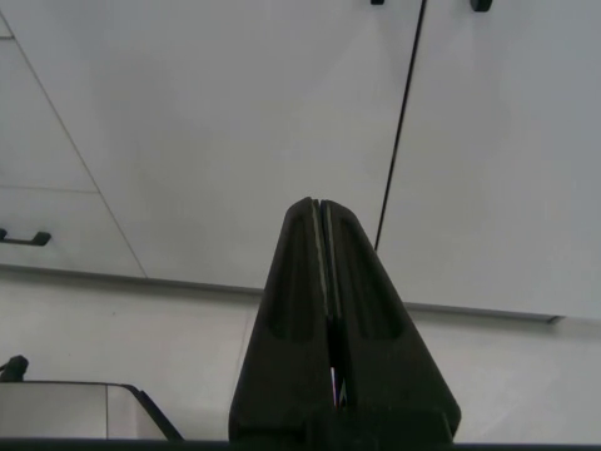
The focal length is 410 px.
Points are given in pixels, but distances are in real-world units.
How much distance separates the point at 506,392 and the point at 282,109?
61.9cm

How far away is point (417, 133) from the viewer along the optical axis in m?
0.474

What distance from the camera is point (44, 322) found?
78.2cm

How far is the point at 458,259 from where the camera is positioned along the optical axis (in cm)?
66.2

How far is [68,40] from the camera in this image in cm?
40.1

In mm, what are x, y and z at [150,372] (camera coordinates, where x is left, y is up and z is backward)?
(269, -265, -723)

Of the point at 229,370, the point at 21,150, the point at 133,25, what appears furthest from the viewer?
the point at 229,370

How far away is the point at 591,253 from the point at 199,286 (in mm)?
689

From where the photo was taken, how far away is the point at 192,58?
1.355 feet

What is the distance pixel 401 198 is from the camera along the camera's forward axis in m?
0.560

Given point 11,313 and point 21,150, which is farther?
point 11,313

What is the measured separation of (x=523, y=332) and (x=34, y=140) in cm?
87.4

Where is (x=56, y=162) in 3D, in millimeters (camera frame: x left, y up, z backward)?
(326, 84, -534)

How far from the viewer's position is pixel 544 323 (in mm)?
806

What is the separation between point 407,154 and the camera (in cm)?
49.9

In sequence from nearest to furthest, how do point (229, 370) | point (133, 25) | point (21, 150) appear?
point (133, 25) < point (21, 150) < point (229, 370)

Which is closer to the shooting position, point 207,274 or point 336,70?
point 336,70

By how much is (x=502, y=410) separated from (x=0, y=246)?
3.001 ft

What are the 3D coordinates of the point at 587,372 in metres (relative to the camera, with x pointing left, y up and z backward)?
(-0.517, -0.265, -0.744)

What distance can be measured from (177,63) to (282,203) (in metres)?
0.233

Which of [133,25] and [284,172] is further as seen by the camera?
[284,172]

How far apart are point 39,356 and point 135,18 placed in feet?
2.156

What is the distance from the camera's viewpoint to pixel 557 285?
70.0 centimetres
